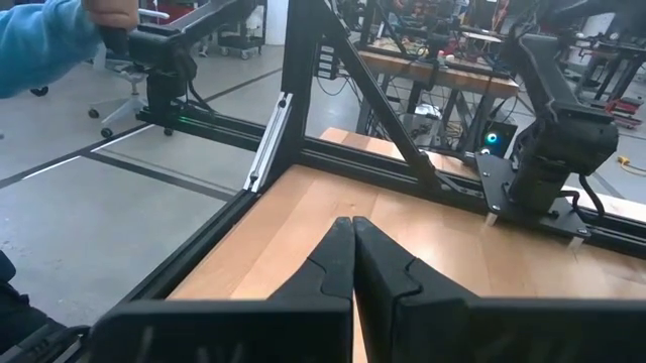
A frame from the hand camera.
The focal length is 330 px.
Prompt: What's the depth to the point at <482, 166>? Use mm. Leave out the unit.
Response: 542

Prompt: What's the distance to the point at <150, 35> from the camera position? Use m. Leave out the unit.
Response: 0.491

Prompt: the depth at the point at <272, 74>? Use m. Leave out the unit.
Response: 3.890

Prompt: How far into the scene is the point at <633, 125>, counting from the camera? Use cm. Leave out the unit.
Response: 395.1

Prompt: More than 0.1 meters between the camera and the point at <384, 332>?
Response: No.

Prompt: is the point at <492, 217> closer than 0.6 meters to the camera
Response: Yes.

